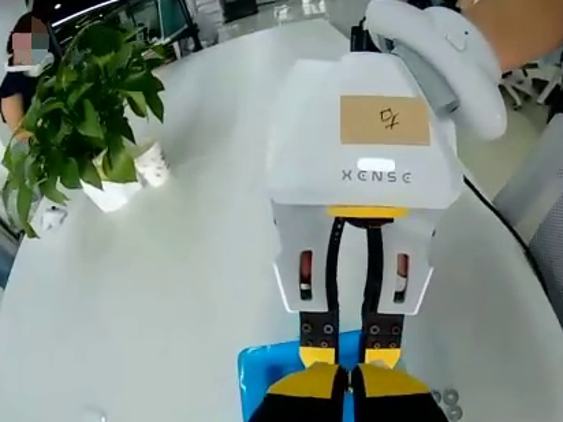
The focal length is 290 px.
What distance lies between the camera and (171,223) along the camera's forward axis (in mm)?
448

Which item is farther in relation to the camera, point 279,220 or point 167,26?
point 167,26

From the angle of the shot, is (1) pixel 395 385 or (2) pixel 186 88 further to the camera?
(2) pixel 186 88

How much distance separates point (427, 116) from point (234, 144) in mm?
509

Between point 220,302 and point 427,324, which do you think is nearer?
point 427,324

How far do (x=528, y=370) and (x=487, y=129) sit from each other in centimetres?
26.8

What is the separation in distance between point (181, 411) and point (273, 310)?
164 millimetres

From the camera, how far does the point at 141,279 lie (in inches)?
15.34

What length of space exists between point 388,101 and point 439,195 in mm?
31

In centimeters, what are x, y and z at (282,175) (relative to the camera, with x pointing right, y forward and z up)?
(0.0, 8.3, 1.0)

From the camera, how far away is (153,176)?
20.53 inches

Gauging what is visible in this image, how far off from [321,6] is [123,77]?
4756mm

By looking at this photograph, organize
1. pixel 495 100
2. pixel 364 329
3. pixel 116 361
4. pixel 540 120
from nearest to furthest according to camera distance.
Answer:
pixel 495 100 < pixel 364 329 < pixel 116 361 < pixel 540 120

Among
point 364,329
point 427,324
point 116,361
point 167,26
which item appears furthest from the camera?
point 167,26

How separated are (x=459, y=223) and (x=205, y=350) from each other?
34.0 cm

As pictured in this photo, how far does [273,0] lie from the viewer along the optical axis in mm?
4665

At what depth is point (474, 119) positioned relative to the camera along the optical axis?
2.83 inches

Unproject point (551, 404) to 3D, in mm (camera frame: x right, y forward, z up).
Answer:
(247, 134, -188)

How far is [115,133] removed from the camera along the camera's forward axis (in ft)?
1.334

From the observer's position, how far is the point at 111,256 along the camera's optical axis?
17.56 inches

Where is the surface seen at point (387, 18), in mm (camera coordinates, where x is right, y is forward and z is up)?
(29, 73, 62)

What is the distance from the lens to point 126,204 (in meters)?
0.532

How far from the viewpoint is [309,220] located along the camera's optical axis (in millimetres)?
146
